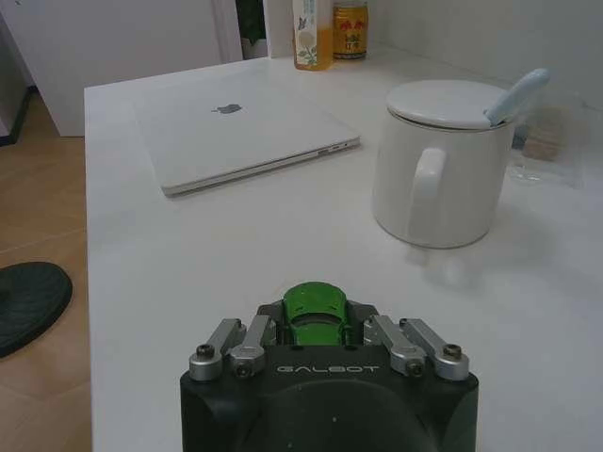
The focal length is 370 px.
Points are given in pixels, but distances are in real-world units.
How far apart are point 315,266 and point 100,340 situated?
143 mm

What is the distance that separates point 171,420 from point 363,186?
24.1 cm

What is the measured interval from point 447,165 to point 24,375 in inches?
51.38

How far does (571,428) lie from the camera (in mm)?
168

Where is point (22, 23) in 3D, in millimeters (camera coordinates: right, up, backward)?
(-1503, 1129, -2007)

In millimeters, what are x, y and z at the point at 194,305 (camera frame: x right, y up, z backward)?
(-66, -50, -238)

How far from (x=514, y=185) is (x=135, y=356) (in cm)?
33.1

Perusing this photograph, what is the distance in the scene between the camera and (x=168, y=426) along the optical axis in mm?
179

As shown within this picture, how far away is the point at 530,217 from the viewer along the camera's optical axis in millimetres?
291

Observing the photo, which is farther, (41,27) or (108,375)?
(41,27)

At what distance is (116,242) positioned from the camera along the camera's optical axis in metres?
0.293

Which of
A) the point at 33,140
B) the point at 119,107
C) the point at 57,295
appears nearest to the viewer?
the point at 119,107

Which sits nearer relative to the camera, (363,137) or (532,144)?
(532,144)

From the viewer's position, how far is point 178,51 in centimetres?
210.1

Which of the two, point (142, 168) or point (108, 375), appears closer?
point (108, 375)

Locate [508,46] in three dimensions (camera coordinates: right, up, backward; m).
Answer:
(0.302, 0.261, -0.521)

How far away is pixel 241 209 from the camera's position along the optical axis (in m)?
0.320

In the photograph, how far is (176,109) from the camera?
493mm

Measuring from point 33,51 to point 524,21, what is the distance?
2532mm

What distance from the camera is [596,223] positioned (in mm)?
281

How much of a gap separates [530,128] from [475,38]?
0.872ft

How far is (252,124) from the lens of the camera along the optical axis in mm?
434

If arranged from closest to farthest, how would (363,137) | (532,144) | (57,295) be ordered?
(532,144) < (363,137) < (57,295)
